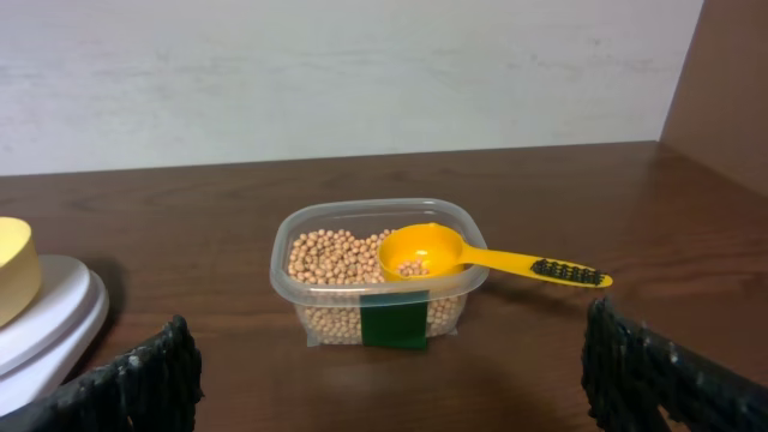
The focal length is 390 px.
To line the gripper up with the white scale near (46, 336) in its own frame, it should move 23.1 cm to the left and 11.6 cm down.
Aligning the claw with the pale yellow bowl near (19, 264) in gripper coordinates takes 25.1 cm to the left and 7.2 cm down.
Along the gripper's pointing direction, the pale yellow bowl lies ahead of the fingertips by 15.5 cm.
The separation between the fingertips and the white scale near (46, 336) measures 29.0 cm.
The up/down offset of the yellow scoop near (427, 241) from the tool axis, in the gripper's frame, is 7.7 cm down.
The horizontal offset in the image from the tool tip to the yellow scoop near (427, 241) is 3.6 cm to the right.
